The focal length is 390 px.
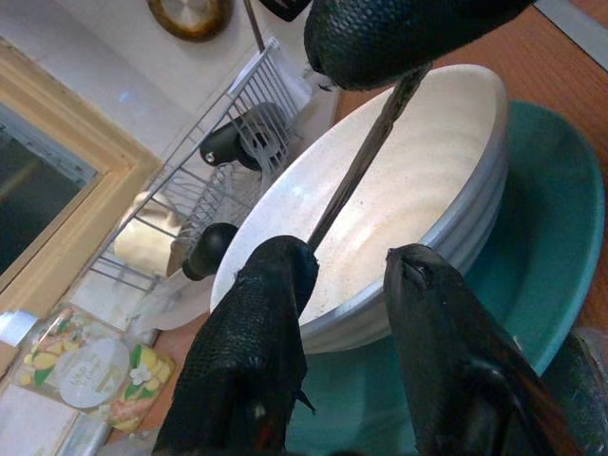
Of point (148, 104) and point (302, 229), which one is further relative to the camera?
point (148, 104)

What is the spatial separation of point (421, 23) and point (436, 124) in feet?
0.48

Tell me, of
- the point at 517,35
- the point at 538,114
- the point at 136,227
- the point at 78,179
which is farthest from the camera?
the point at 78,179

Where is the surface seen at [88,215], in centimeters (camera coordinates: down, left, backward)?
(-1.8, 32.3, -56.3)

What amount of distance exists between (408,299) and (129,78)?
2.596ft

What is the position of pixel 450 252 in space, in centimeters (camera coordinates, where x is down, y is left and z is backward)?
(0.7, -4.2, -11.2)

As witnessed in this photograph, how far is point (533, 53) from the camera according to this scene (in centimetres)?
26.4

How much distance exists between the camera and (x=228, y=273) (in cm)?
21.9

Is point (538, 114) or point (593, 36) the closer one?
point (538, 114)

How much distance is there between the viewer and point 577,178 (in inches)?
5.12

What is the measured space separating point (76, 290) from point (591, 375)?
1.745ft

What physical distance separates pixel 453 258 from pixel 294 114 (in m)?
0.48

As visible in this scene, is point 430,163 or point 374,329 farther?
point 430,163

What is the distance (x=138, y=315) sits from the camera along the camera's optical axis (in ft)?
1.64

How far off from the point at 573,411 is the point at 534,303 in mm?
37

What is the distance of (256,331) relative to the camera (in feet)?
0.21

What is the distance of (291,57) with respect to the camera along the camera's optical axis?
27.42 inches

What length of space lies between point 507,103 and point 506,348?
95mm

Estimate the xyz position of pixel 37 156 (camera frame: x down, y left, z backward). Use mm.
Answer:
(-113, 430, -605)

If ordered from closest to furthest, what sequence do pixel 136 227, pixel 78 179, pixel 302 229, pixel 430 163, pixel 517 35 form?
pixel 430 163 → pixel 302 229 → pixel 517 35 → pixel 136 227 → pixel 78 179

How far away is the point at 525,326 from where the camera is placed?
4.48 inches

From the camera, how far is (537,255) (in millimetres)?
131

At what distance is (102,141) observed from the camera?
25.17 inches
